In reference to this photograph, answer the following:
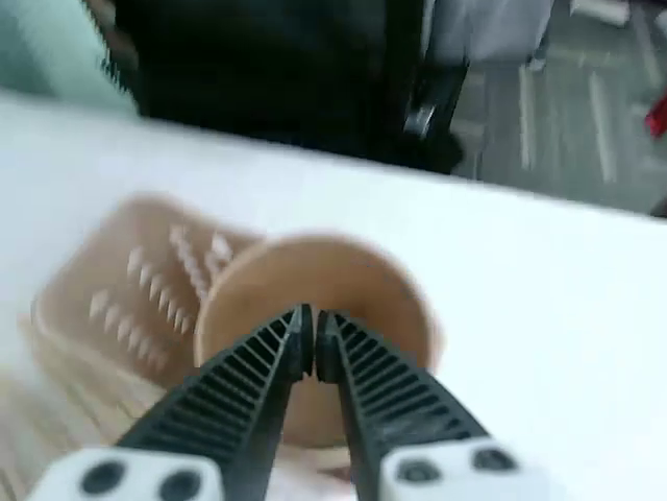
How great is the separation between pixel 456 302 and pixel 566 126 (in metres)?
1.327

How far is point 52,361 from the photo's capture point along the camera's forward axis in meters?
0.309

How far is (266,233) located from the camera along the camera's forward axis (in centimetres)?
37.3

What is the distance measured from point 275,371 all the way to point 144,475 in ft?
0.124

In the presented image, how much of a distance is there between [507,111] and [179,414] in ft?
5.141

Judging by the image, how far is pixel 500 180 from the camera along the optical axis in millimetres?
1338

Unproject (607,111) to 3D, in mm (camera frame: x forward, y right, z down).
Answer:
(1506, 844, -445)

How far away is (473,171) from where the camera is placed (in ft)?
4.418

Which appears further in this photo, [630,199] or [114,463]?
[630,199]

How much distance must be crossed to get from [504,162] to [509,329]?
3.691ft

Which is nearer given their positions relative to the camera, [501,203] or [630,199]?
[501,203]

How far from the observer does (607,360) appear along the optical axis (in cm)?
34.2

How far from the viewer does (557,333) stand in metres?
0.350

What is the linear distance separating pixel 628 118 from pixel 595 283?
1.398m

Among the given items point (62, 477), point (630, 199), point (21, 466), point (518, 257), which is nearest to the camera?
point (62, 477)

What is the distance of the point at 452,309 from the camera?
354mm

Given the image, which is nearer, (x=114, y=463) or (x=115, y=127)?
(x=114, y=463)

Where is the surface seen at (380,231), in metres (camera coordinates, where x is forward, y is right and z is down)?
(0.384, 0.031, -0.016)

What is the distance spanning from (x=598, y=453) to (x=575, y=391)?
0.040 m

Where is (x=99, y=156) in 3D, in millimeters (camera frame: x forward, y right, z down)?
(399, -206, -80)

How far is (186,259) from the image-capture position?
24.8cm

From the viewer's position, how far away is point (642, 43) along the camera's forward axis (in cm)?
169.1

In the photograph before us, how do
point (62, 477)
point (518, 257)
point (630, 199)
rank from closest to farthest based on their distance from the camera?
point (62, 477)
point (518, 257)
point (630, 199)
